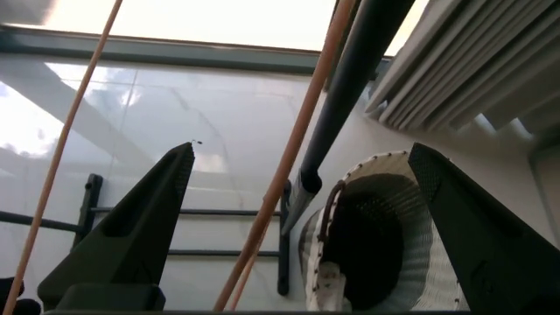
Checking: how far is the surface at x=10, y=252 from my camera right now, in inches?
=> approx. 39 inches
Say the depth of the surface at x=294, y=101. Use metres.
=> approx. 1.23 metres
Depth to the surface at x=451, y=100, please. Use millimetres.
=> approx. 1031 millimetres
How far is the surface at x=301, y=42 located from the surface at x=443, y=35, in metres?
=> approx. 0.59 metres
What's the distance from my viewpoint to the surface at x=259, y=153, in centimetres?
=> approx. 115 centimetres
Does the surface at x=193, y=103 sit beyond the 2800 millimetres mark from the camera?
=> no
